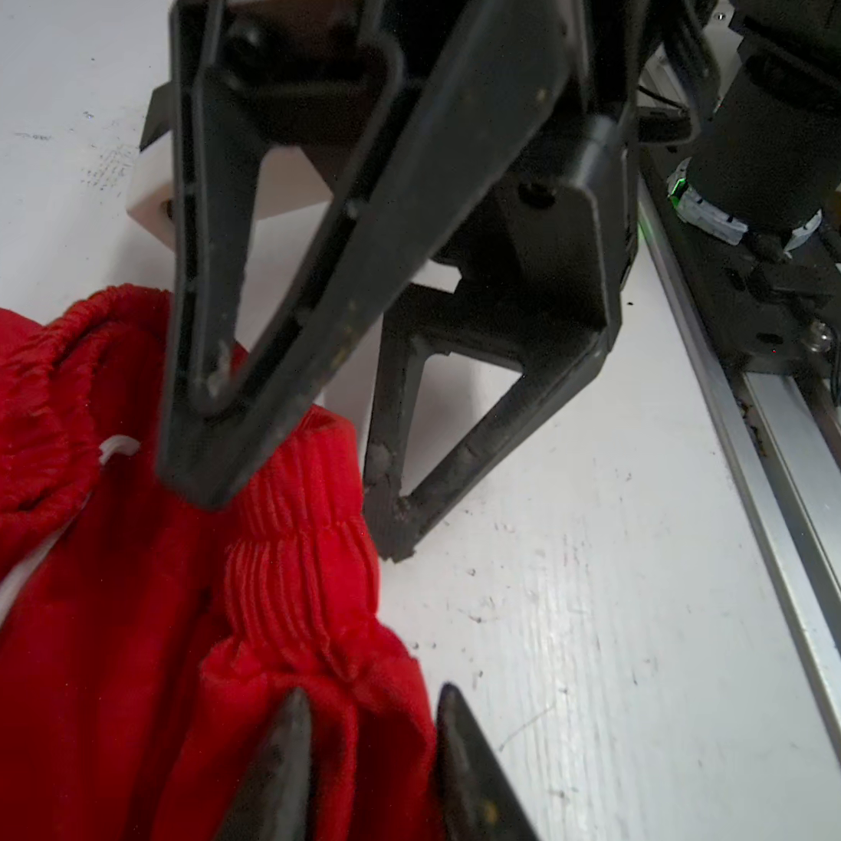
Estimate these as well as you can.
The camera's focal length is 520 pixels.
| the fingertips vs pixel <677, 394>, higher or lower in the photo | lower |
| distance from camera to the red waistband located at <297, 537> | 10.4 cm |
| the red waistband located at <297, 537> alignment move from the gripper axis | left 1.3 cm / up 2.0 cm |
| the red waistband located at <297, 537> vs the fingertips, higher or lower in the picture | higher |
